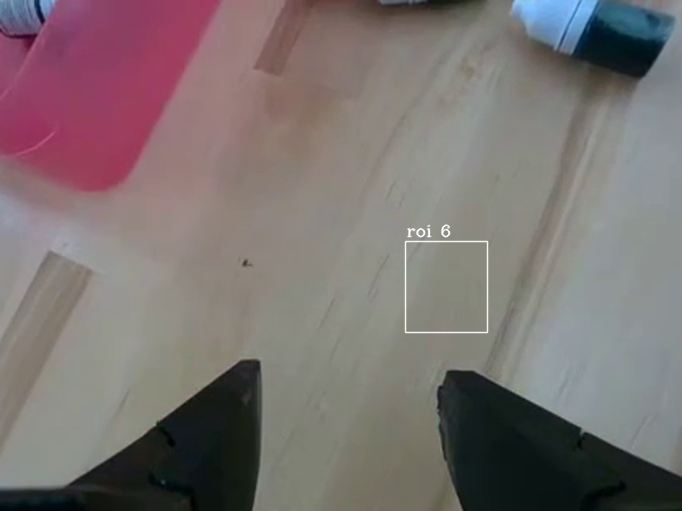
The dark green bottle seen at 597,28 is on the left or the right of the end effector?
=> right
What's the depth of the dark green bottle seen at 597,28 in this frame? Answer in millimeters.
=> 161 millimetres
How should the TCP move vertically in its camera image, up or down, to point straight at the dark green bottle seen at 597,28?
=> up
